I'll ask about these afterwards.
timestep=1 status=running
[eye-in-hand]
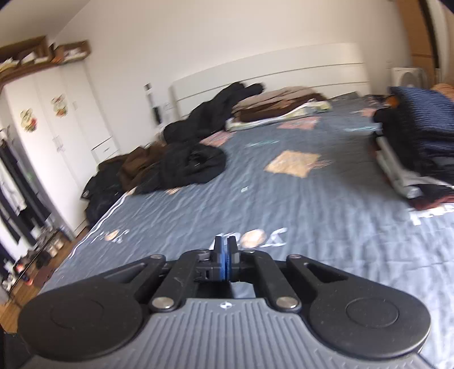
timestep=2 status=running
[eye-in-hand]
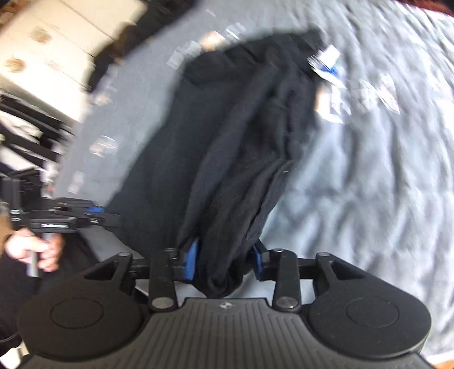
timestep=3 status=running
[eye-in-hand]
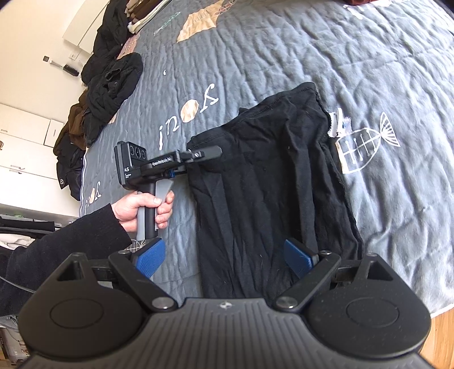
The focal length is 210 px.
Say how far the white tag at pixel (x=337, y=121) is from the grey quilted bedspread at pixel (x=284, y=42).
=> ~228 millimeters.
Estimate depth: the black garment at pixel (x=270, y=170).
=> ~309 millimeters.
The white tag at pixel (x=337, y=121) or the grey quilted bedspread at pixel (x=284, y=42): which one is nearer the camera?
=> The white tag.
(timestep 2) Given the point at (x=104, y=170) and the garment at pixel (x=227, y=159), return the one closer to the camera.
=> The garment at pixel (x=227, y=159).
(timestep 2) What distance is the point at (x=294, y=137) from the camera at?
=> ~189 millimeters.
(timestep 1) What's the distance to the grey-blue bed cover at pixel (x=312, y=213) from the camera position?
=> ~557 millimeters.
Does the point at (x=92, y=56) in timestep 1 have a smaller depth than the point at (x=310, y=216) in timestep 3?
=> No.
